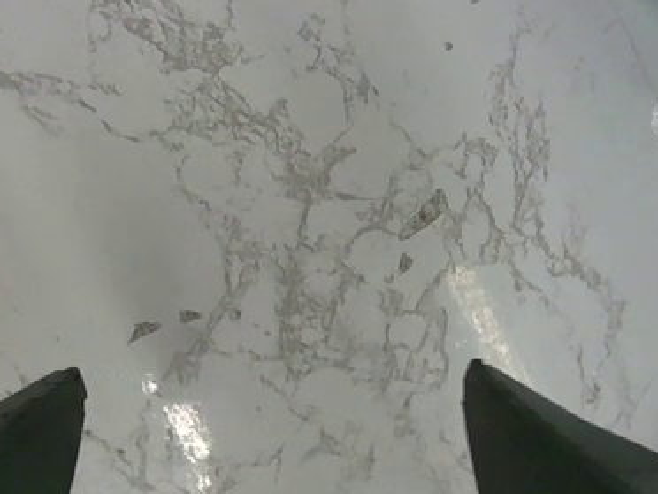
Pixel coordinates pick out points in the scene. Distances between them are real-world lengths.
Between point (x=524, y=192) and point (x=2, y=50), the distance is 22.5cm.
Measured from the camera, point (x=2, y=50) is 28.1cm away.
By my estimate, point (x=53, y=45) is 28.3cm from the camera.
